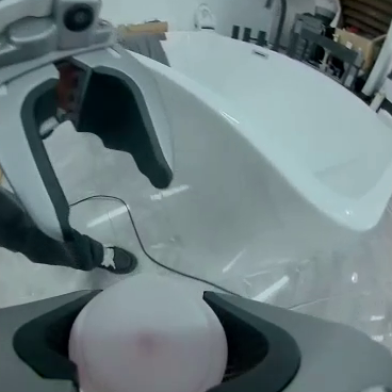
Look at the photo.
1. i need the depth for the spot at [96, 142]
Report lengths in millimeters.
951
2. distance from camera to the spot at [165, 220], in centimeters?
68.1
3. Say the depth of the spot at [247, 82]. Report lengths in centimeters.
78.4
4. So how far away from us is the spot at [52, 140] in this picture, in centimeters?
97.4
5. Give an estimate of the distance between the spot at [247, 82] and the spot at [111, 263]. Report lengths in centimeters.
105.5
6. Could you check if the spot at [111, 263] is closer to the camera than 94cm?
Yes
